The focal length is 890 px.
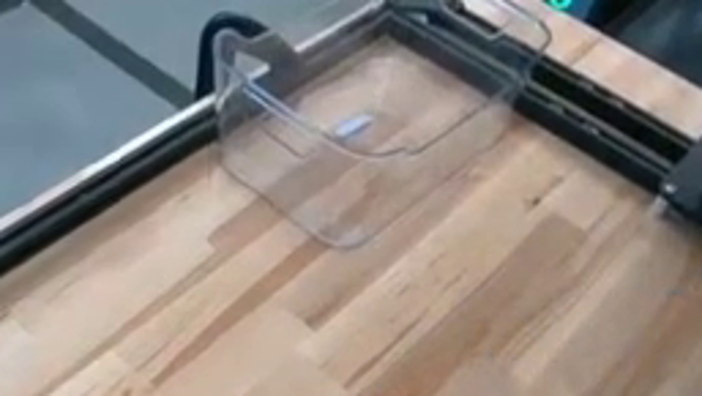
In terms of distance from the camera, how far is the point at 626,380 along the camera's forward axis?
2.102ft

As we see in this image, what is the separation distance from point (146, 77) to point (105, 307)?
158.8cm

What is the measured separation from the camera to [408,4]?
0.901 metres

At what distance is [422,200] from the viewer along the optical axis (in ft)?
2.413

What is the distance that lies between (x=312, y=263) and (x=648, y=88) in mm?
420

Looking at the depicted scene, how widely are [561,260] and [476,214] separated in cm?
7.8

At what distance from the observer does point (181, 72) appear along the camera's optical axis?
214.8 centimetres

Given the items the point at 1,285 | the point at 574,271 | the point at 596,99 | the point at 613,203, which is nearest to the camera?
the point at 1,285

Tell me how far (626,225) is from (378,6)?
12.52 inches

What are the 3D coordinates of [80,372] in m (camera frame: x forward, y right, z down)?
(0.557, -0.176, 0.114)

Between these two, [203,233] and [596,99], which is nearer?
[203,233]

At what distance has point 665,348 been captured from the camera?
2.198 feet

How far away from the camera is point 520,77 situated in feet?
2.768

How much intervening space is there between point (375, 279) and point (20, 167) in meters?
1.368

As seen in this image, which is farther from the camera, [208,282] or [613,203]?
[613,203]

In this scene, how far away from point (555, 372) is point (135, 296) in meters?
0.305

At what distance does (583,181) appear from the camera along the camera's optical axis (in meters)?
0.792

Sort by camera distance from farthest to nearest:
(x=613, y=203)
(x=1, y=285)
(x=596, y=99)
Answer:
(x=596, y=99)
(x=613, y=203)
(x=1, y=285)

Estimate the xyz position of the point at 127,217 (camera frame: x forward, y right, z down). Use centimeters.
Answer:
(66.1, -16.9, 1.5)

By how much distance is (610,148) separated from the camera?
31.88 inches

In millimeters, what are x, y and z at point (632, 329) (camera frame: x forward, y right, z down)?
(678, 213, 101)

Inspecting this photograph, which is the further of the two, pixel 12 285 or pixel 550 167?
pixel 550 167

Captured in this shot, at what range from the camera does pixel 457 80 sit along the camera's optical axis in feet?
2.830
